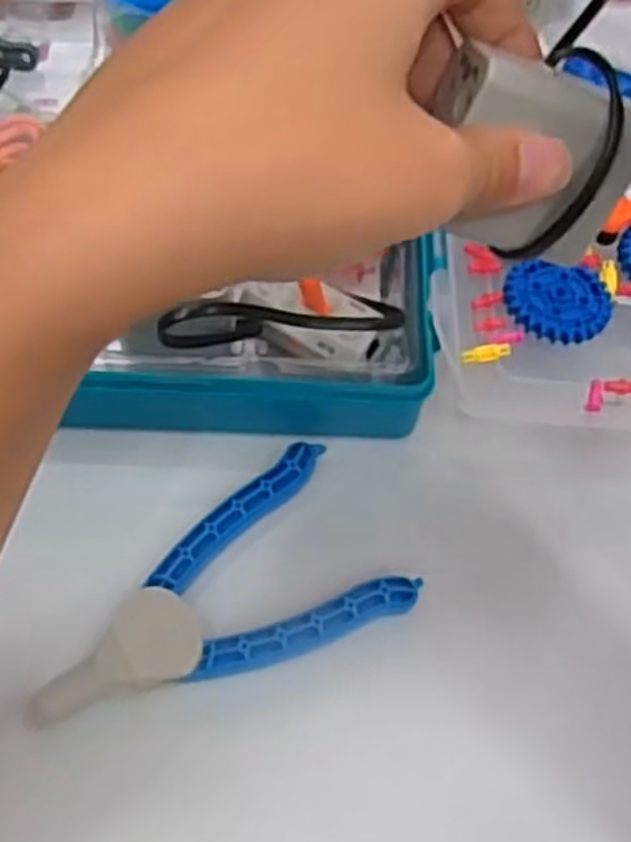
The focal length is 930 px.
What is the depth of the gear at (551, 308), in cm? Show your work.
Opposite edges: (503, 302), (613, 302)
Real size across the line of sight ~ 4.2 cm
Size in pixels = 613 - 503 = 110 px
Distance from the camera = focal length * real size / size in pixels = 930 * 4.2 / 110 = 35.5 cm
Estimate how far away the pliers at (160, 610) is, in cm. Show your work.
Opposite edges: (28, 716), (420, 580)
Real size across the line of sight ~ 14.5 cm
Size in pixels = sqrt((420 - 28)**2 + (716 - 580)**2) = 415 px
Distance from the camera = focal length * real size / size in pixels = 930 * 14.5 / 415 = 32.5 cm
